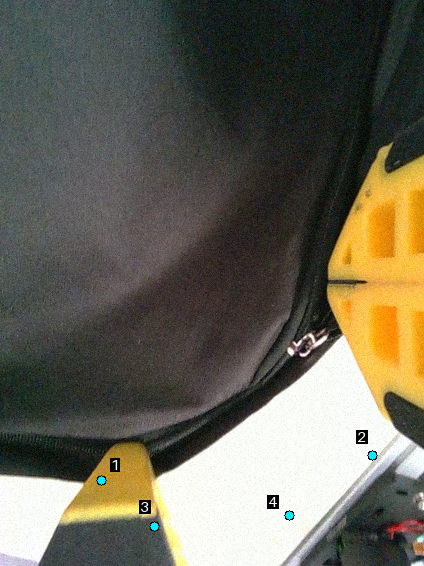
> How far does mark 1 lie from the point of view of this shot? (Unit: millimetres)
I'd say 136 mm.
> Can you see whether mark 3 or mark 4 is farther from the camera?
Looks like mark 4.
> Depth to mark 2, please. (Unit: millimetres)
Roughly 294 mm from the viewpoint.
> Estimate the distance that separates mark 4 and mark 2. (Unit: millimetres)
About 123 mm, straight-line.
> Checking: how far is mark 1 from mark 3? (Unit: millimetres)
Close to 29 mm.
